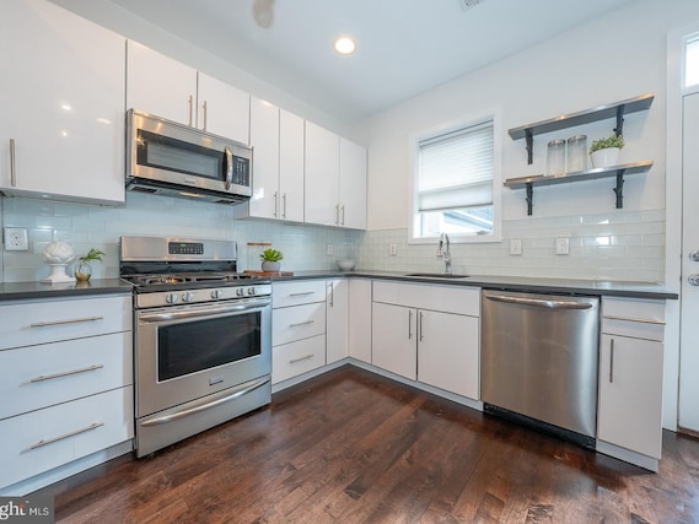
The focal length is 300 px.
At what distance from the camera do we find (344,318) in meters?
2.85

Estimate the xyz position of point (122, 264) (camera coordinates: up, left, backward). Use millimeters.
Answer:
(-17, 1489, -2069)

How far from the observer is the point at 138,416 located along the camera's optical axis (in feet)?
5.35

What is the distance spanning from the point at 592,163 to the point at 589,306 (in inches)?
39.6

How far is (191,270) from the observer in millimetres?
2376

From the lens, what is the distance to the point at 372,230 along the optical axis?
350 cm

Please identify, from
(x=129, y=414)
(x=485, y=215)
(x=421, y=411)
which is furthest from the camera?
(x=485, y=215)

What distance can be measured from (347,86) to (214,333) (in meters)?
2.52

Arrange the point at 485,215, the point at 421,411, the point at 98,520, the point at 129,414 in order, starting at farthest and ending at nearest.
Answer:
1. the point at 485,215
2. the point at 421,411
3. the point at 129,414
4. the point at 98,520

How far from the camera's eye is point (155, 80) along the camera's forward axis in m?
1.95

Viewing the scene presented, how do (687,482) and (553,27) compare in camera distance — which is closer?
(687,482)

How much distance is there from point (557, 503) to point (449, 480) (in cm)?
45

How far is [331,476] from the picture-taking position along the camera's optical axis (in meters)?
1.47

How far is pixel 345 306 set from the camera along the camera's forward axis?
2867 millimetres

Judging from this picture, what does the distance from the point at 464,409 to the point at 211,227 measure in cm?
239

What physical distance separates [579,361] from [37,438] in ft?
8.61

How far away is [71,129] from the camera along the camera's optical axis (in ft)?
5.53

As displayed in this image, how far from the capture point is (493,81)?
253 centimetres

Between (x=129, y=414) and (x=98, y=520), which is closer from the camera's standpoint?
(x=98, y=520)

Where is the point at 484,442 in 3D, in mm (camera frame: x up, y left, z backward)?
(-1040, -783, -1709)

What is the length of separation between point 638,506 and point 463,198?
7.52 ft

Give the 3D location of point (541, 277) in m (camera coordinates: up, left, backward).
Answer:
(-0.12, -1.46, -2.23)
